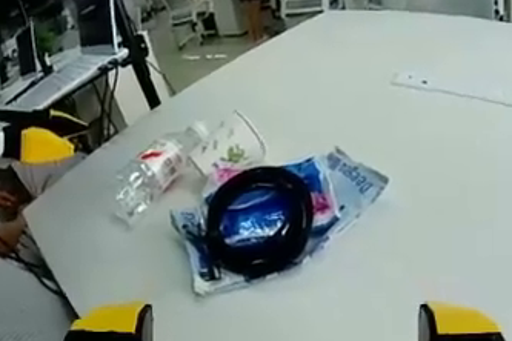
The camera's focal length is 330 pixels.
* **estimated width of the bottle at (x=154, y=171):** 5cm
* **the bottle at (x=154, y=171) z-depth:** 39cm
